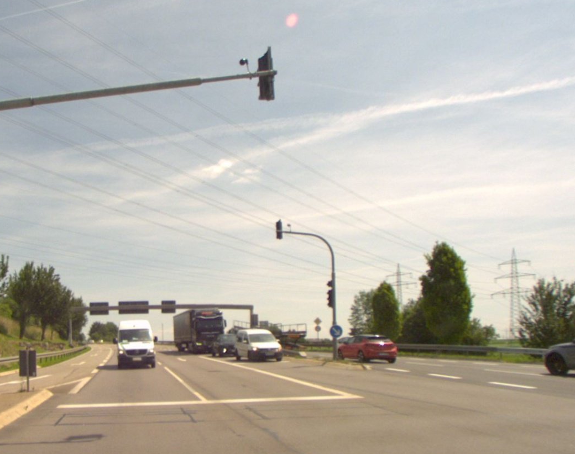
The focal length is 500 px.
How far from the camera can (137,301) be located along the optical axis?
75.9 metres

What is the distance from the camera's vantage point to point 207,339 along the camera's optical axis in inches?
1633

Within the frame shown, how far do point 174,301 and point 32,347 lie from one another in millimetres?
41471

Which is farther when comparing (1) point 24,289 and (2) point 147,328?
(1) point 24,289

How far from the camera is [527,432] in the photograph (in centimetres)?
902

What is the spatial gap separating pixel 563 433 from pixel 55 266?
40.4 m

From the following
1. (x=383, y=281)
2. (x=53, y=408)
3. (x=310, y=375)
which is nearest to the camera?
(x=53, y=408)

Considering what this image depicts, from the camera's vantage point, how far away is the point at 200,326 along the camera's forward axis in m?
42.6

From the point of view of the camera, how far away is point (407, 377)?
18520 mm

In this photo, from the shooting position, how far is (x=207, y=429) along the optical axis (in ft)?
27.7

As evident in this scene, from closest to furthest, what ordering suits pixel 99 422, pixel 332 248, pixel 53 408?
pixel 99 422 < pixel 53 408 < pixel 332 248

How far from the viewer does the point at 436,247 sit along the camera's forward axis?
47883 mm

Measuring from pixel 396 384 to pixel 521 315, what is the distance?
25366 millimetres

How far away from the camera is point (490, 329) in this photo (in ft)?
232

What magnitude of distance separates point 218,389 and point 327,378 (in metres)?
4.61

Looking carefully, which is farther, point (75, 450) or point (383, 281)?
point (383, 281)

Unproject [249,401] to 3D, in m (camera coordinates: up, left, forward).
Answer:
(-4.23, 0.89, 12.21)

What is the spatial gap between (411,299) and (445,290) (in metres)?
42.4

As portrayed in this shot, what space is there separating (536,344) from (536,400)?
26.2 m

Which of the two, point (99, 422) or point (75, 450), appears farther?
point (99, 422)

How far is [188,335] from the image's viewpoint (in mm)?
45578

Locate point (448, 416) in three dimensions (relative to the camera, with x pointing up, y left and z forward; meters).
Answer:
(-3.62, -2.93, 10.38)

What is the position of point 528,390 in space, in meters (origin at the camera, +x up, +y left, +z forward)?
(-4.58, -6.27, 15.74)
